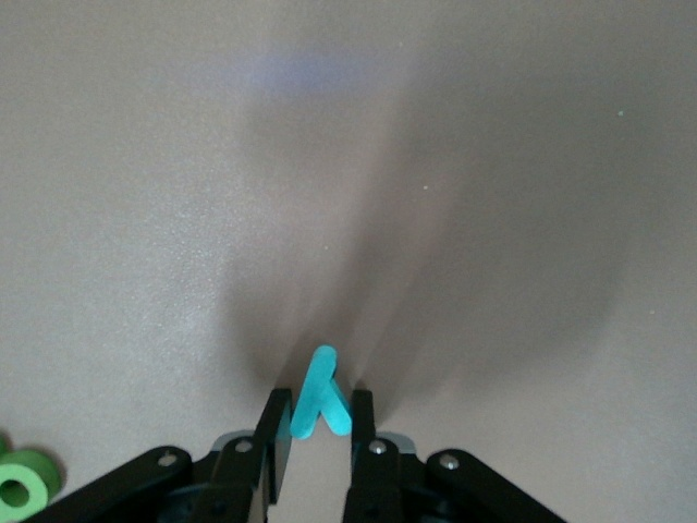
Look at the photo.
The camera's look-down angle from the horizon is 79°.
